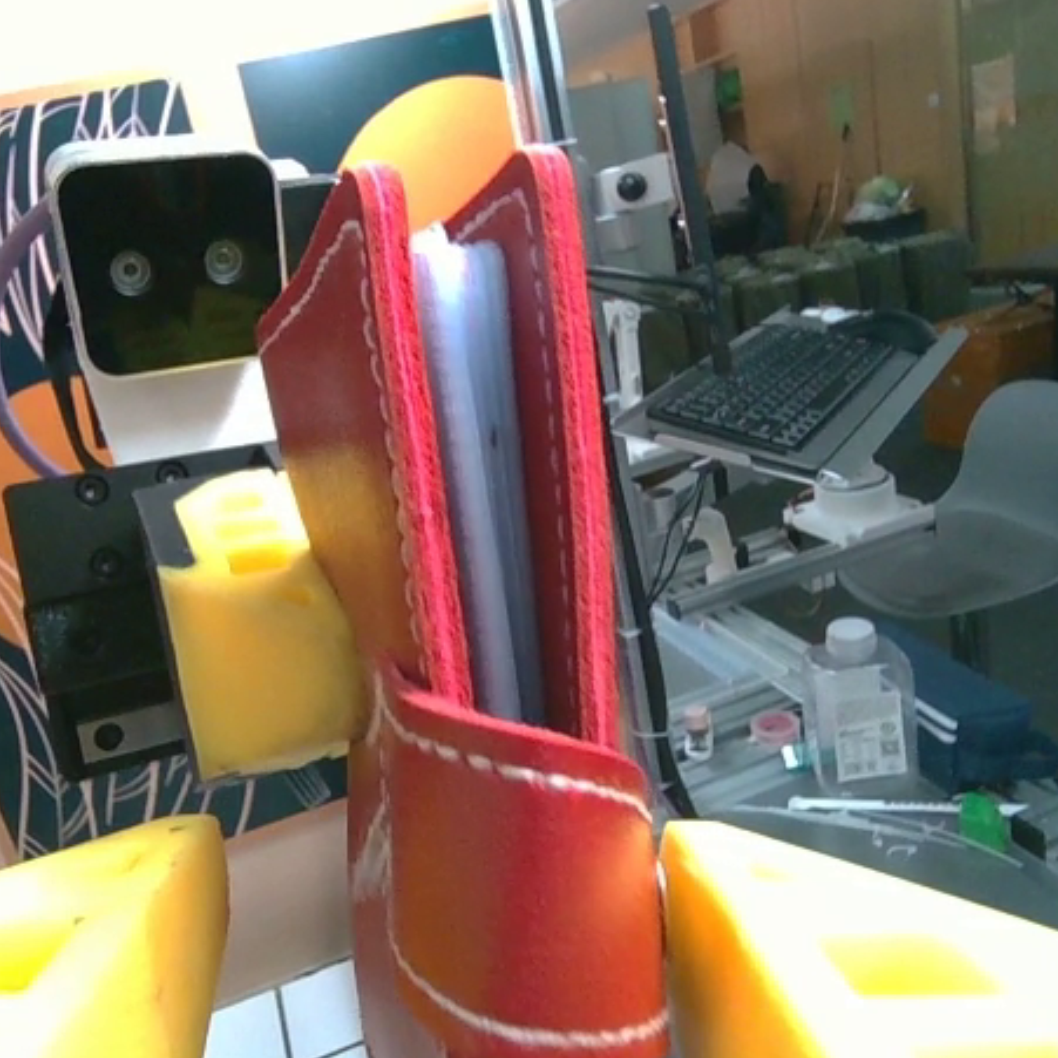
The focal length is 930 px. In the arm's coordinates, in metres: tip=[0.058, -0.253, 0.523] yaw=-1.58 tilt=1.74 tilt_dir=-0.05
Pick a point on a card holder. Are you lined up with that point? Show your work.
Card holder: pixel (503, 859)
Where the gripper would land if lowered straight down: (441, 863)
Gap right in the image ~ 0.007 m
Gap up in the image ~ -0.010 m
Image right, in the arm's axes = (cos(yaw), sin(yaw)) = (cos(-1.58), sin(-1.58)) = (-0.009, -1.000)
Image up, in the arm's axes = (-sin(yaw), cos(yaw)) = (1.000, -0.009)
Move = gap right * image right + gap up * image up = 0.007 * (-0.009, -1.000) + (-0.010) * (1.000, -0.009) = (-0.010, -0.007) m
New position = tip + move = (0.058, -0.253) + (-0.010, -0.007) = (0.048, -0.260) m
Distance to move = sqrt((-0.010)**2 + (-0.007)**2) = 0.012 m
Lined up (within 0.02 m)? 0.012 < 0.02, so yes
